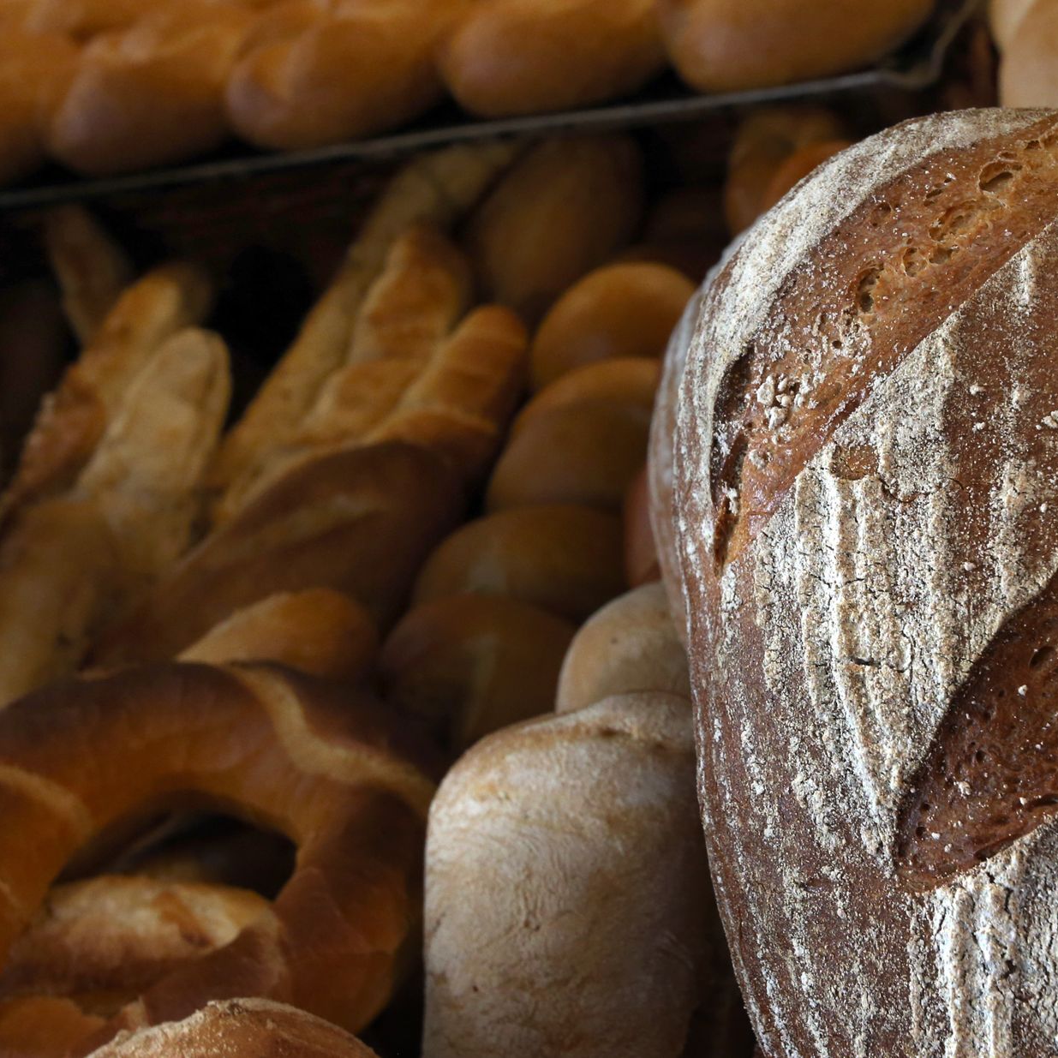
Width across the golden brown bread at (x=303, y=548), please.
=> Close to 3.6 in.
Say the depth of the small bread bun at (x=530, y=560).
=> Looks like 30.6 in.
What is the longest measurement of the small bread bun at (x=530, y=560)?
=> It comes to about 3.8 in.
